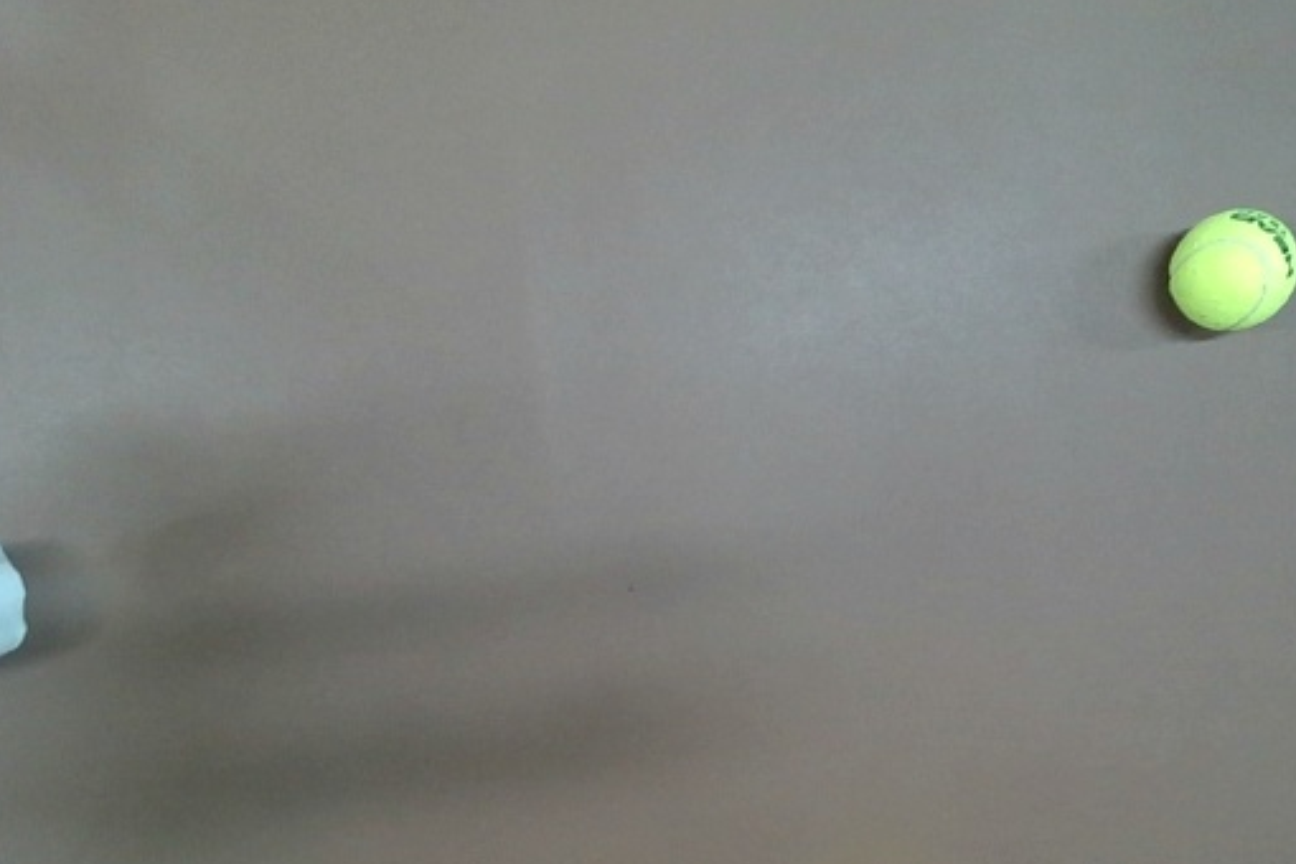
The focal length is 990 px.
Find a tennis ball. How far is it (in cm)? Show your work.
Location: (1236, 265)
Endpoints: (1235, 209), (1235, 329)
Span in pixels = 329 - 209 = 120 px
Actual span ~ 6.6 cm
Depth = focal length * actual span / span in pixels = 990 * 6.6 / 120 = 54.5 cm
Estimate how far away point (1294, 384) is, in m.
0.601
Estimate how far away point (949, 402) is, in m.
0.607
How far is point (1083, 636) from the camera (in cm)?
62.8
